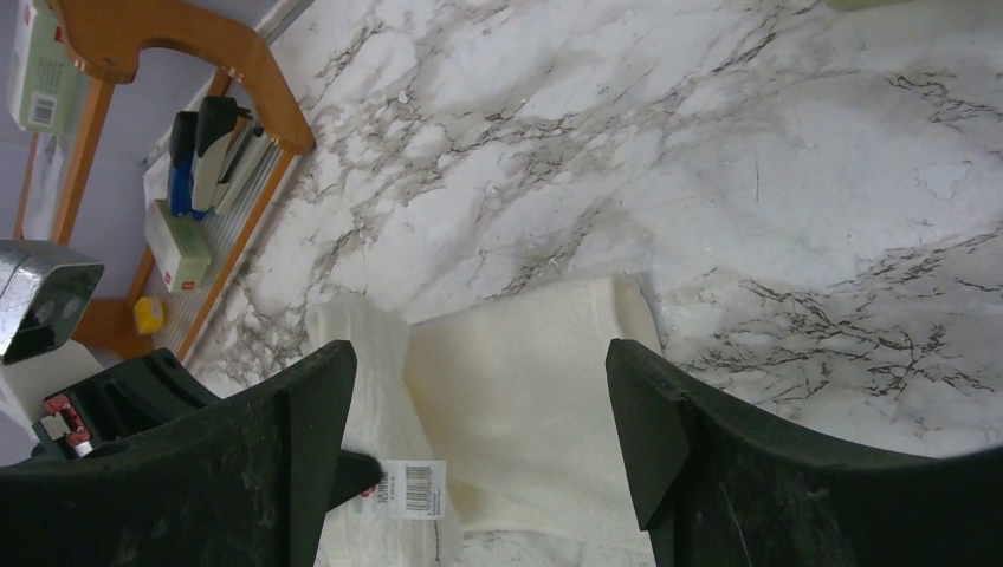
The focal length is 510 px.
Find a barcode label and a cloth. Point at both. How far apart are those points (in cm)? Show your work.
Barcode label: pixel (406, 496), depth ≈ 25.0 cm
Cloth: pixel (506, 359), depth ≈ 34.1 cm
Gap across the image ≈ 7.4 cm
Depth gap = 34.1 − 25.0 = 9.1 cm
Total distance = √(gap across the image² + depth gap²) = √(7.4² + 9.1²) = 11.7 cm
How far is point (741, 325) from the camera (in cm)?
25.0
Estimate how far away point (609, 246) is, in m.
0.293
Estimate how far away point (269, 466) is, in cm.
9.3
